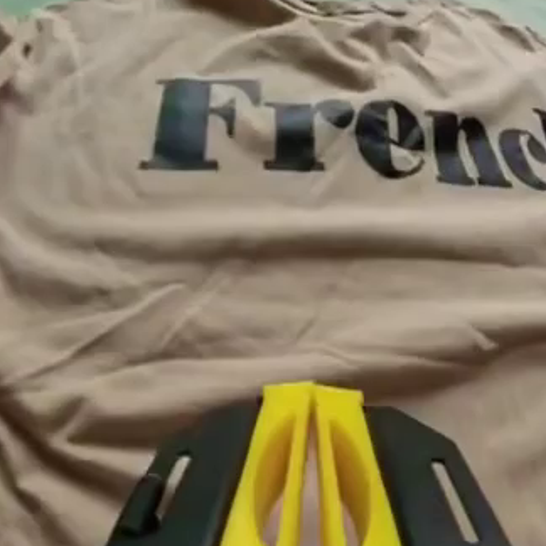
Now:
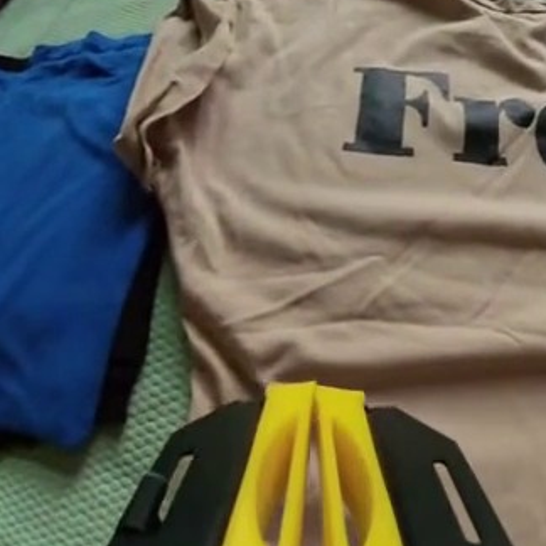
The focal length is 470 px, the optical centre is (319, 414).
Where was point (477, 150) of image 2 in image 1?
[291, 157]
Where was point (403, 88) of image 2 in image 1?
[208, 97]
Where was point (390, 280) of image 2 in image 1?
[194, 310]
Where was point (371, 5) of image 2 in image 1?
[182, 16]
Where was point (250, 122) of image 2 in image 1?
[38, 147]
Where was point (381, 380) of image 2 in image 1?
[192, 428]
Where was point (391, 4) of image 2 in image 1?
[204, 13]
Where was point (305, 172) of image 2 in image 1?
[96, 198]
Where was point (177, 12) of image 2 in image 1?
out of view
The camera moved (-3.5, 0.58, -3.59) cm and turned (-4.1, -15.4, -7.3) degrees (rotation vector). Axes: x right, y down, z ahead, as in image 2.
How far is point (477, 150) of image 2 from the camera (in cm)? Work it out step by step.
In image 1: (291, 157)
Lens distortion: too large to triangulate
Depth ≈ 28.4 cm
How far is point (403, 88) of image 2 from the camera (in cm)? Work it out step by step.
In image 1: (208, 97)
Lens distortion: too large to triangulate
Depth ≈ 29.1 cm
